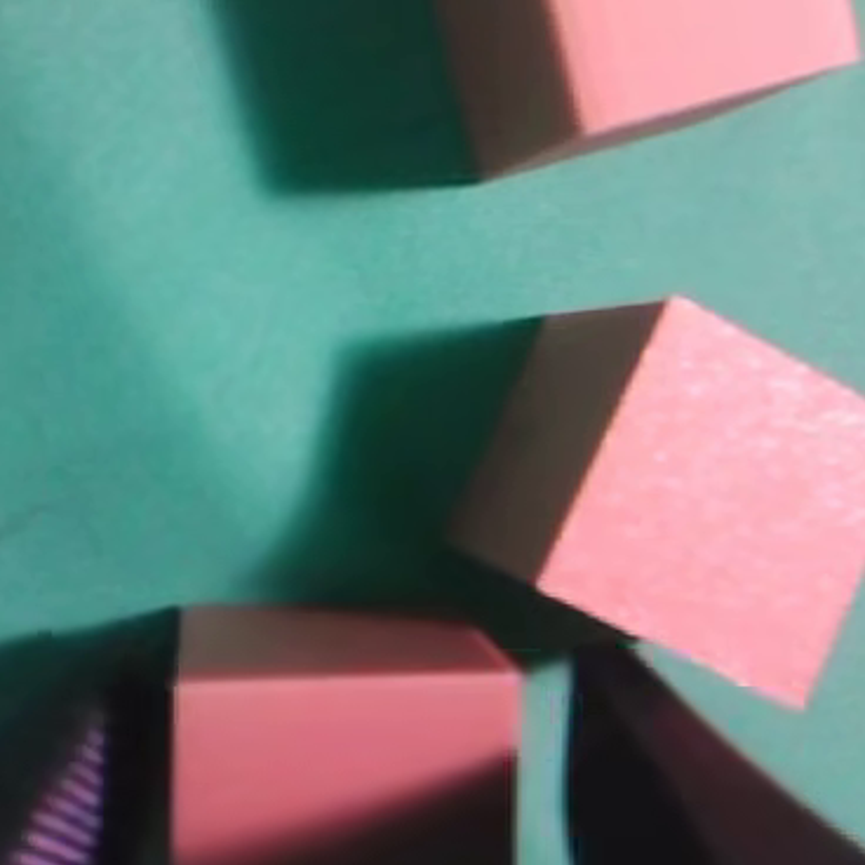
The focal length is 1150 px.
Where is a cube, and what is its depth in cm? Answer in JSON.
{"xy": [678, 480], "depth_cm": 10.8}
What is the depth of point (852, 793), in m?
0.147
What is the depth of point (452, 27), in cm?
12.9
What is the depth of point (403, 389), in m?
0.133
